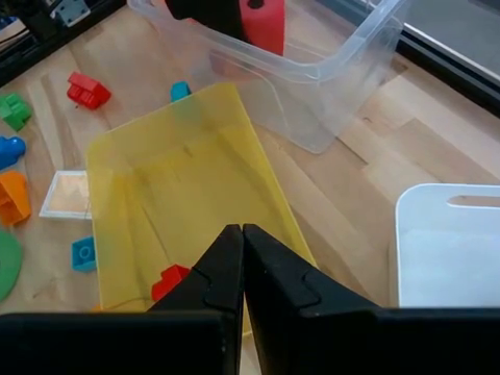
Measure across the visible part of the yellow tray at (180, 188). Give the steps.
Physical size ≈ 20.8 cm
Edges: (92, 219), (273, 172)
Size in pixels = √((273 - 92)² + (219 - 172)²) = 187 px
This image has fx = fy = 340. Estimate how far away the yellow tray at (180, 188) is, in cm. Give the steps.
Depth = focal length · physical size / size in pixels = 340 · 20.8 / 187 = 37.8 cm
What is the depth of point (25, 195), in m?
0.47
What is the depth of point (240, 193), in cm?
39.1
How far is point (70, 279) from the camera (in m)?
0.40
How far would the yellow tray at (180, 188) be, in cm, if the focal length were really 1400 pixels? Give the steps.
Depth = focal length · physical size / size in pixels = 1400 · 20.8 / 187 = 155.7 cm
